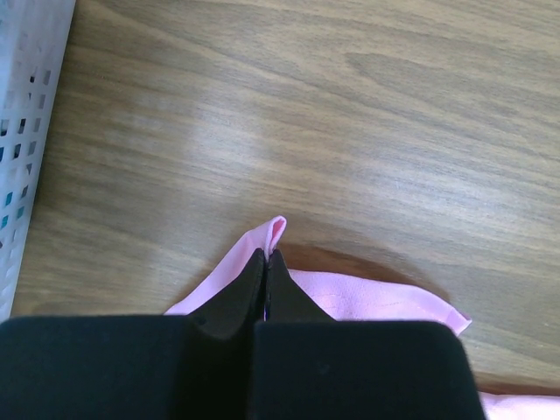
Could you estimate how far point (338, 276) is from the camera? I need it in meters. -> about 0.183 m
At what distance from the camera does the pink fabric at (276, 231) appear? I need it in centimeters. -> about 17.4 cm
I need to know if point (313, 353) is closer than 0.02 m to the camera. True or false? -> false
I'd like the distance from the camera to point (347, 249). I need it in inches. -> about 7.2 in
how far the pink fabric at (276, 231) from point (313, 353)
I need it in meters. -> about 0.143 m
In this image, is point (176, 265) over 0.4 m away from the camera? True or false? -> false
